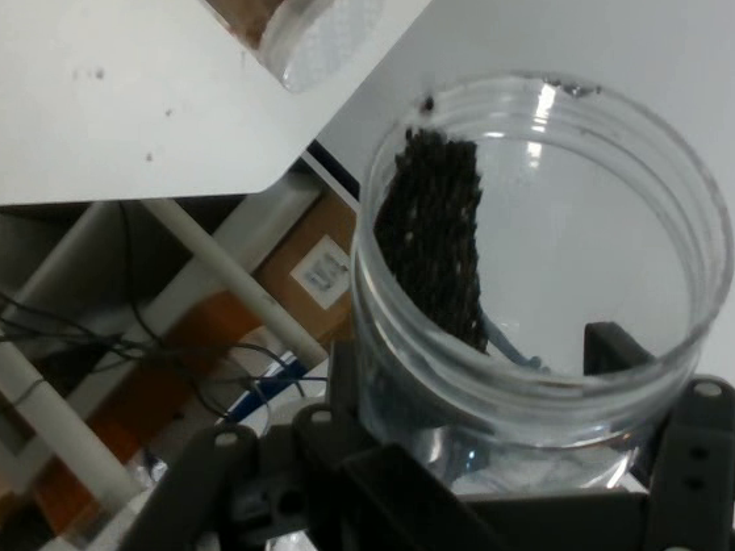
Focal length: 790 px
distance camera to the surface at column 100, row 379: 1.35 m
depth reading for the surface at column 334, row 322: 1.41 m
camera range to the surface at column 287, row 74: 0.36 m
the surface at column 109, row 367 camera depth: 1.34 m
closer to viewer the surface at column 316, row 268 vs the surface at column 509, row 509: the surface at column 509, row 509
